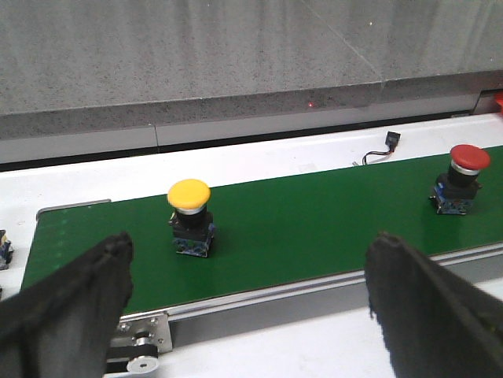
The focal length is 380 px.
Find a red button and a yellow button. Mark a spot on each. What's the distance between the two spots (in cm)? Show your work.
Red button: at (468, 157), depth ≈ 39.7 cm
Yellow button: at (189, 194), depth ≈ 34.0 cm
Gap across the image ≈ 27.9 cm
Depth gap = 39.7 − 34.0 = 5.7 cm
Total distance = √(gap across the image² + depth gap²) = √(27.9² + 5.7²) = 28.5 cm
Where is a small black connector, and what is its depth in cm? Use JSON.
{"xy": [394, 137], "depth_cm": 65.2}
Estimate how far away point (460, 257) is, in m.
0.404
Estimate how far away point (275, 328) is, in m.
0.402
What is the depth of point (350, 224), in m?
0.420
